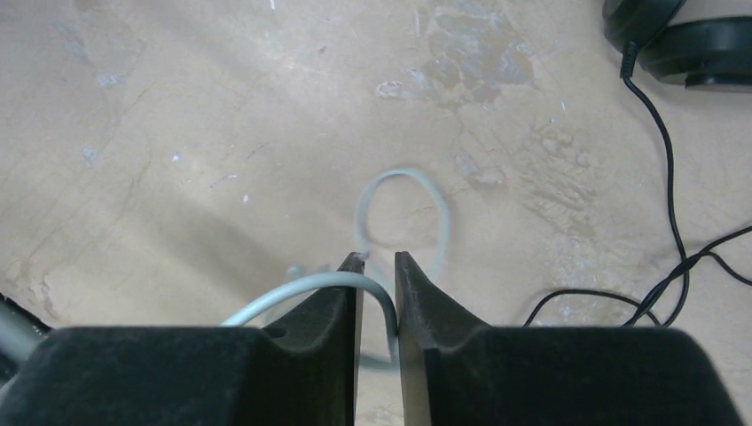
Input: how far is the small black headphones near (695, 53) off the gripper centerline, left or right?
A. right by 6.9 inches B. left by 6.9 inches
Output: A
Input: How far in front of the end effector tip, along its axis, is the small black headphones near (695, 53)?
A. 25.9 inches B. 14.8 inches C. 4.9 inches D. 8.5 inches
Output: C
